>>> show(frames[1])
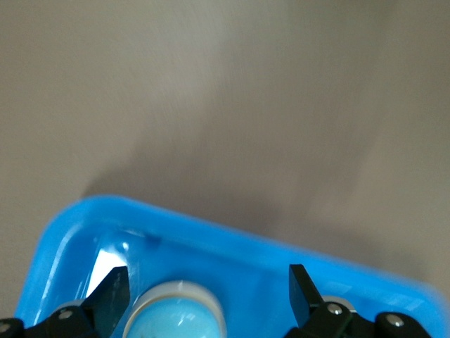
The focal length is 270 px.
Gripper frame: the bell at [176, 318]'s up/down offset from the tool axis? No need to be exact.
1 inch down

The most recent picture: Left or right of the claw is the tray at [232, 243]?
right

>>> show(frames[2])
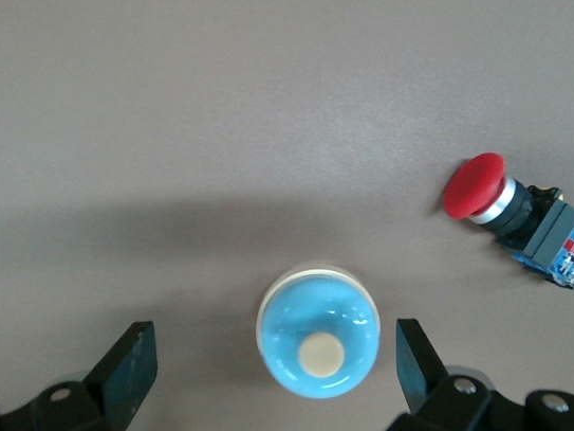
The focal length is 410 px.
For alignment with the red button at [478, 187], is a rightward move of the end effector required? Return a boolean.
true

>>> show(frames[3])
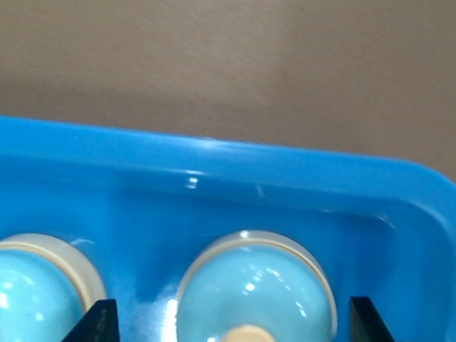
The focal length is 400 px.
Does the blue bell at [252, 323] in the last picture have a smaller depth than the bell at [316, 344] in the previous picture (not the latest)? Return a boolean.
true

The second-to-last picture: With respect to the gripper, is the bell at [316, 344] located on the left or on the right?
right

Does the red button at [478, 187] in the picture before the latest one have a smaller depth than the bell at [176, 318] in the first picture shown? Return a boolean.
false

